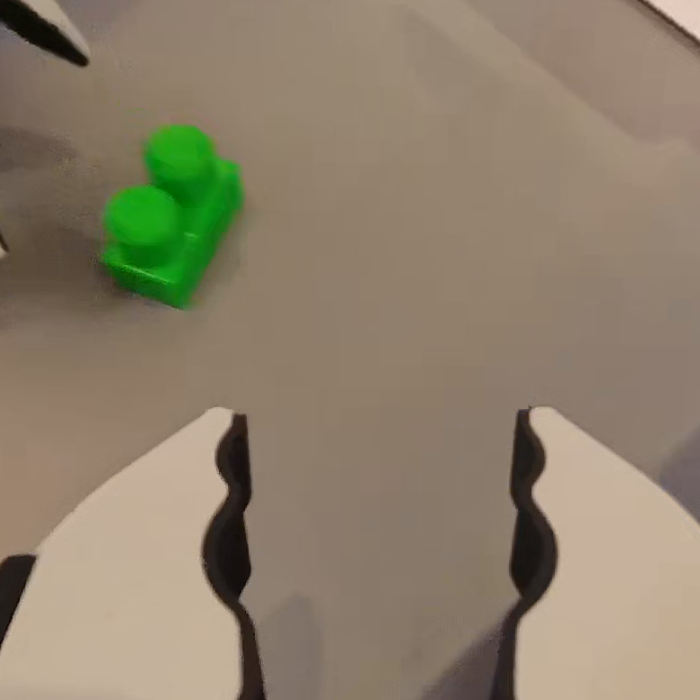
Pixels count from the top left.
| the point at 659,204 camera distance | 33.4 centimeters |
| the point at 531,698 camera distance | 6.7 centimeters |
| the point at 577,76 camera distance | 37.0 centimeters |
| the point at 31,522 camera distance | 27.1 centimeters |
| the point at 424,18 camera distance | 38.8 centimeters |
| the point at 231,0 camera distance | 39.5 centimeters |
